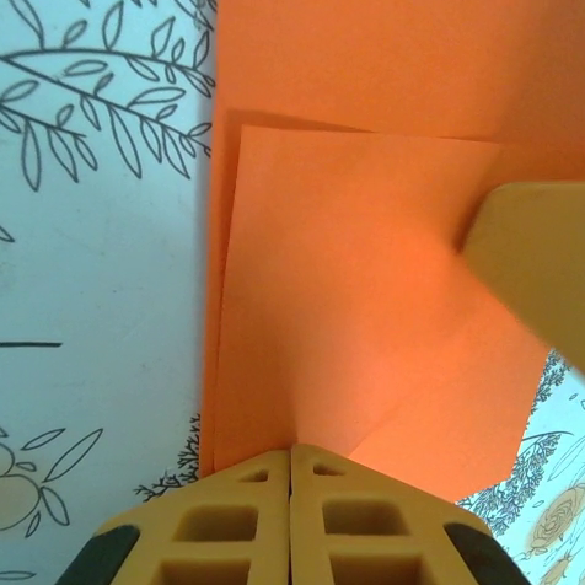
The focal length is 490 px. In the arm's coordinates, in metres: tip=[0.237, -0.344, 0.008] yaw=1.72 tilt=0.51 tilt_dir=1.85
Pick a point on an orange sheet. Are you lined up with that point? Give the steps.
Orange sheet: at (537, 73)
Spot straight below the gripper: (287, 469)
Gap right in the image ≈ 0.054 m
Gap up in the image ≈ 0.071 m
Image right, in the arm's axes = (cos(yaw), sin(yaw)) = (cos(1.72), sin(1.72)) = (-0.149, 0.989)
Image up, in the arm's axes = (-sin(yaw), cos(yaw)) = (-0.989, -0.149)
Move = gap right * image right + gap up * image up = 0.054 * (-0.149, 0.989) + 0.071 * (-0.989, -0.149) = (-0.078, 0.043) m
Target = tip + move = (0.237, -0.344) + (-0.078, 0.043) = (0.159, -0.301) m
Length of the move = sqrt((-0.078)^2 + 0.043^2) = 0.089 m
Lined up (within 0.02 m)? 0.089 >= 0.02, so no
